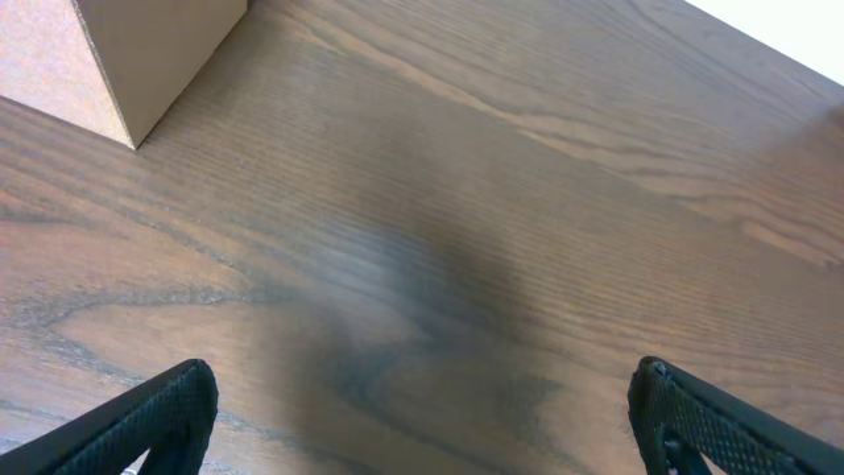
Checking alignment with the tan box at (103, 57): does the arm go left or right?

Left, I think.

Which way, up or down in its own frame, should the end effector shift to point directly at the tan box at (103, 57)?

It's up in the gripper's frame.

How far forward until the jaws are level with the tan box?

Close to 121 mm.

